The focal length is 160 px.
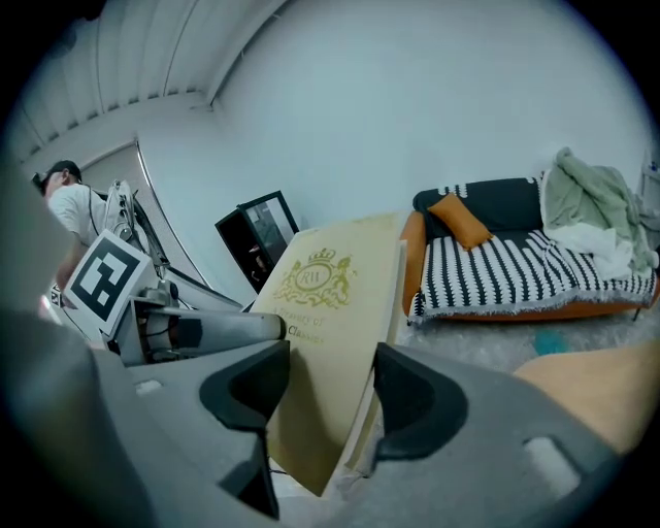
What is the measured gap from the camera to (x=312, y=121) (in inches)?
38.19

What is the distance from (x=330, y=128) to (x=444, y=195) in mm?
938

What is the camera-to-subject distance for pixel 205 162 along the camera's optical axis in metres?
1.371

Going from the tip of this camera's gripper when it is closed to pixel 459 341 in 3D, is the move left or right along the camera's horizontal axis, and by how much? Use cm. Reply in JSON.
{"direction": "right", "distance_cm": 68.8}

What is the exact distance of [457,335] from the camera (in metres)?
0.691

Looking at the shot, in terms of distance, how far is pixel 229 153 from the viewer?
1.549 metres

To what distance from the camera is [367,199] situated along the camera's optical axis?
116.9 cm

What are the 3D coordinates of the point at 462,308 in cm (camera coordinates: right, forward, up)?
(54.6, 53.8, -18.2)

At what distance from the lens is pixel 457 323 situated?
0.744 metres

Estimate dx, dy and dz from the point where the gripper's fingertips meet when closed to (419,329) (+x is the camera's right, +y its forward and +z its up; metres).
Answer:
(0.529, 0.733, -0.331)

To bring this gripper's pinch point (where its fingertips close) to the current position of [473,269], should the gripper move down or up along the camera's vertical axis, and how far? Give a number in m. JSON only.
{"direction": "up", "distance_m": 0.035}

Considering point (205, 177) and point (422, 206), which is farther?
point (205, 177)

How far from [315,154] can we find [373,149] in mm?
494

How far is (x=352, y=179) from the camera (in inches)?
44.56

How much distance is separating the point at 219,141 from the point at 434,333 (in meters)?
2.865

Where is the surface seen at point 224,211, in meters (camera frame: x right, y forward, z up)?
(-1.292, 1.615, 0.643)

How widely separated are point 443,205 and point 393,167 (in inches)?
17.04

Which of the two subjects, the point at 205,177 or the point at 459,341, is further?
the point at 205,177

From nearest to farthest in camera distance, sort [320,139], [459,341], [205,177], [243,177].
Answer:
1. [459,341]
2. [320,139]
3. [205,177]
4. [243,177]

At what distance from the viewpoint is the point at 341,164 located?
1094 mm

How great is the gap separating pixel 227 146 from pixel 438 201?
2.392 meters

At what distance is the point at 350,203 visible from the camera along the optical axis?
49.76 inches

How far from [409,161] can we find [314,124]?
78.7 centimetres

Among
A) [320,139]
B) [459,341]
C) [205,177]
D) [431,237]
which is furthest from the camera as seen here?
[205,177]

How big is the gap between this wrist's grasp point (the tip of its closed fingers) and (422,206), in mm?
1097

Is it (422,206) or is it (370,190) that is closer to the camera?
(422,206)

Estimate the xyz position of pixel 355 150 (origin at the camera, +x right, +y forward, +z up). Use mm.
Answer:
(166, 983, 837)
